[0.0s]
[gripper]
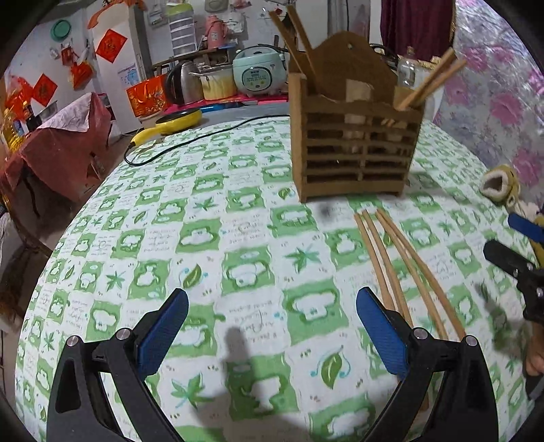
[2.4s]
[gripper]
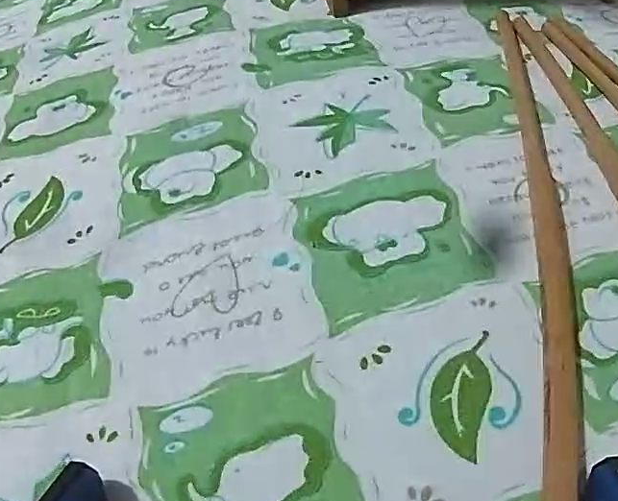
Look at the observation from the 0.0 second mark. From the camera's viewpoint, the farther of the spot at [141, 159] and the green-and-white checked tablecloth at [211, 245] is the spot at [141, 159].
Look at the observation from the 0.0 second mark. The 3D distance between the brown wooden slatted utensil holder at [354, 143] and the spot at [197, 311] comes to 21cm.
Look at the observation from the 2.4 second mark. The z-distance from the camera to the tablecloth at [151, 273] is 15cm.
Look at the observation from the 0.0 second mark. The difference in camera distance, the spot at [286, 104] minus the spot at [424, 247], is 45cm.
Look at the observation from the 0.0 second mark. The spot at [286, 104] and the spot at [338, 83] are 51cm apart.
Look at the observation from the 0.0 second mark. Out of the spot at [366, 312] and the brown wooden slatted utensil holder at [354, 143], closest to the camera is the spot at [366, 312].
